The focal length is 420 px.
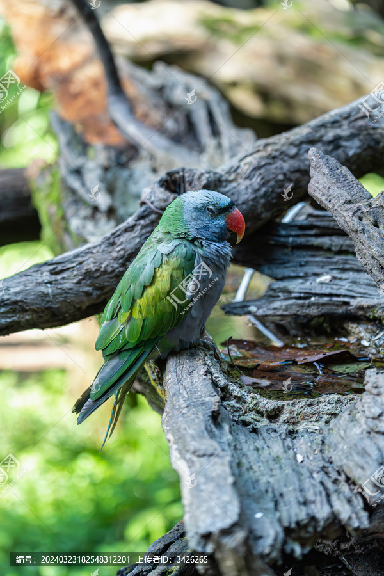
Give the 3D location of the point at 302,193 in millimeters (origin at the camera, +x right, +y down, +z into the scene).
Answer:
(862, -737, 3312)

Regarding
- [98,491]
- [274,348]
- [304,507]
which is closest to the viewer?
[304,507]

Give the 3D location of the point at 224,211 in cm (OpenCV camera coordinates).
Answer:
(18, -42, 235)

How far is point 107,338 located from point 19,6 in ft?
18.6

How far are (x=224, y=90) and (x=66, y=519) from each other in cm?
582

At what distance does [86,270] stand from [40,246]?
183 inches

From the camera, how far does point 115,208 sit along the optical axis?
390 cm

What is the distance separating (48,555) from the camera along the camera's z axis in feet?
13.7

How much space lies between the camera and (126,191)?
14.3 feet

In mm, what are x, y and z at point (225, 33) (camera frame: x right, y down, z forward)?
(458, -3465, 5781)

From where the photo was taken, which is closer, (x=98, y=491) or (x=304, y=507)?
(x=304, y=507)

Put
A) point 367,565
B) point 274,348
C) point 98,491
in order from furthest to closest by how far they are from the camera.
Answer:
1. point 98,491
2. point 274,348
3. point 367,565

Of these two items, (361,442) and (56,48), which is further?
(56,48)

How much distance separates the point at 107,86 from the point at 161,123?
0.79m

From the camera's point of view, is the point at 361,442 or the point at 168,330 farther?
the point at 168,330

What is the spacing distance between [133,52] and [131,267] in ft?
16.7

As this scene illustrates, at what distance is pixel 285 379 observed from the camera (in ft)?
7.23

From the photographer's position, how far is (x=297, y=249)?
10.7 ft

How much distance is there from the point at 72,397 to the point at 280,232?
14.7 ft

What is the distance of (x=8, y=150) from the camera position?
7125mm

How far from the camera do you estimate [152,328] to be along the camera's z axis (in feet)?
6.89

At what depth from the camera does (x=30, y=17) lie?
5.72m

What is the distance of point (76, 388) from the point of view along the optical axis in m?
6.21
